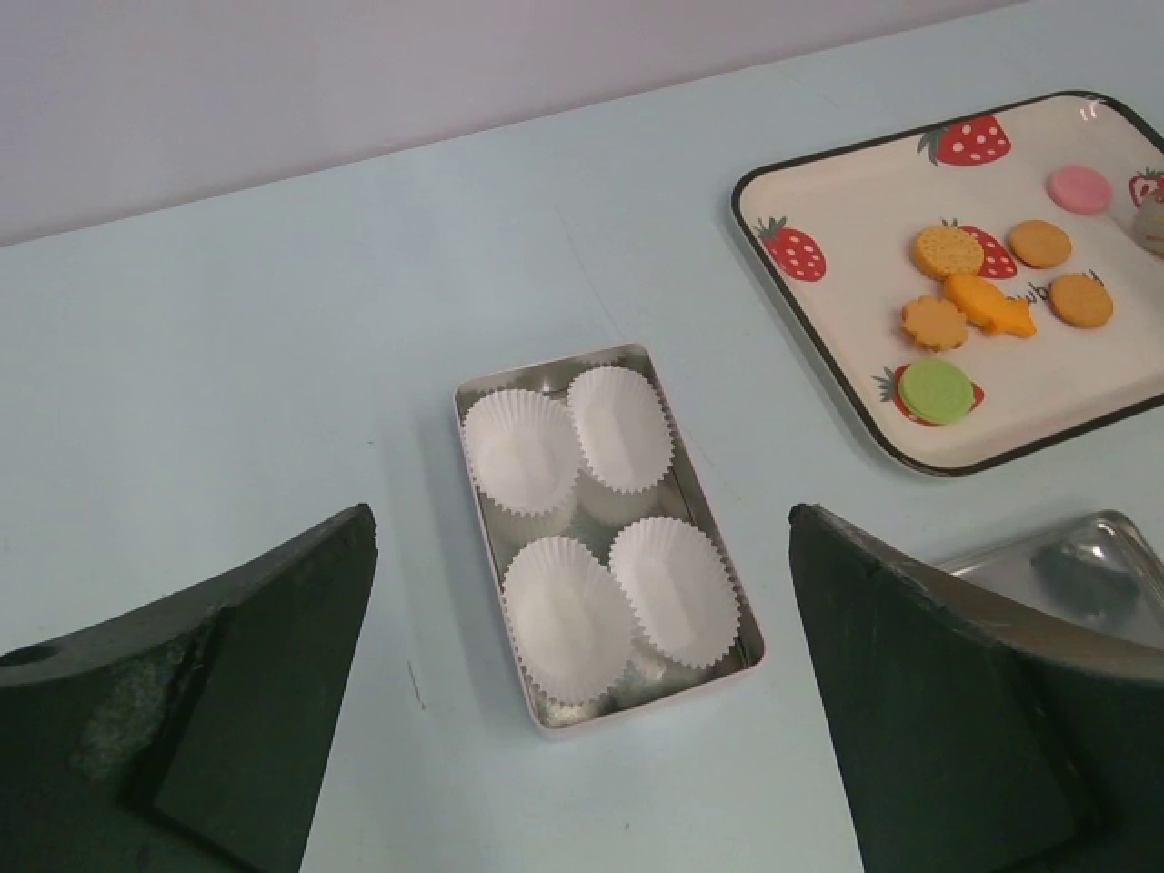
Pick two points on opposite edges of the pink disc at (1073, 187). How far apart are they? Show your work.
Real size ≈ 4.6 cm
Edge pixels: (1047, 181), (1111, 197)
Apparent size = sqrt((1111 - 1047)^2 + (197 - 181)^2) = 66 px
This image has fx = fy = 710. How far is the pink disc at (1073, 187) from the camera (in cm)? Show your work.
Distance from the camera = focal length * real size / apparent size = 710 * 4.6 / 66 = 49.5 cm
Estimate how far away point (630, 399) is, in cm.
41.1
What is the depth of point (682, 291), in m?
0.483
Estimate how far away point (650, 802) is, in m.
0.338
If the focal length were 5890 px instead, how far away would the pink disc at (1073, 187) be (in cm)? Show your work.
Distance from the camera = focal length * real size / apparent size = 5890 * 4.6 / 66 = 410.5 cm
